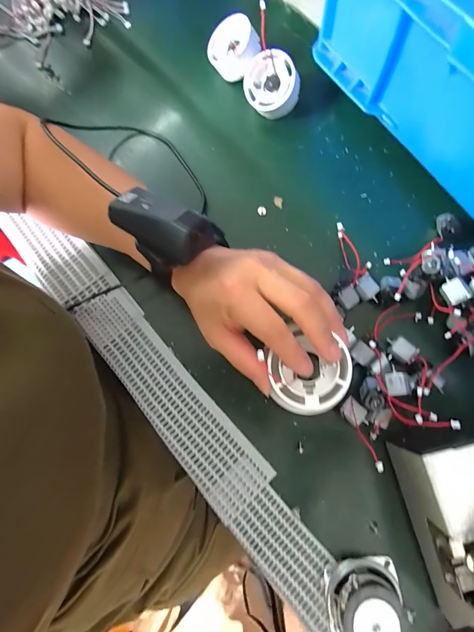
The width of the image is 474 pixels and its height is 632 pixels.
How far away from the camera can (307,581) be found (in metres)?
0.260

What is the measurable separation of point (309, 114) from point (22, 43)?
364mm

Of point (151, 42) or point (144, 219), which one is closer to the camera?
point (144, 219)

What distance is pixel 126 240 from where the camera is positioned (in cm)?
29.7

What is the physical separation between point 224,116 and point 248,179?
0.271ft

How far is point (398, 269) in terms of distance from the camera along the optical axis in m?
0.305

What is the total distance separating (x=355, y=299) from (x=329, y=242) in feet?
0.218

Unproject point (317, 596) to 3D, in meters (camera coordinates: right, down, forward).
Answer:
(0.063, 0.212, 0.257)

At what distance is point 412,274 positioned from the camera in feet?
0.915

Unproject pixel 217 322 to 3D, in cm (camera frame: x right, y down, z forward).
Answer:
(-1.2, 0.3, 22.2)

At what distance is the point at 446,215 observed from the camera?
293 mm

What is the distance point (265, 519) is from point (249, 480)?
0.103ft

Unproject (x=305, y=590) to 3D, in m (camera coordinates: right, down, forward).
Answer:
(0.053, 0.208, 0.259)

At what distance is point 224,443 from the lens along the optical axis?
289 mm

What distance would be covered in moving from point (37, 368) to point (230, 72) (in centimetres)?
35.7

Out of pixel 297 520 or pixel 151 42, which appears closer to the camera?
pixel 297 520

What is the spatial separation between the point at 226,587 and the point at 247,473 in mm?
732

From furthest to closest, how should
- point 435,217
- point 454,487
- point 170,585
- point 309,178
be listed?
point 170,585
point 309,178
point 435,217
point 454,487

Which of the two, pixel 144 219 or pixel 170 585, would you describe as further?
pixel 170 585

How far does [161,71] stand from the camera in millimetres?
404

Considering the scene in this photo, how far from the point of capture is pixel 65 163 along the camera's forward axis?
0.280 meters

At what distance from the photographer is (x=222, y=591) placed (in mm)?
802

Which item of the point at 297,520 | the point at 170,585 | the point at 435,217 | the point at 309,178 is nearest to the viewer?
the point at 297,520
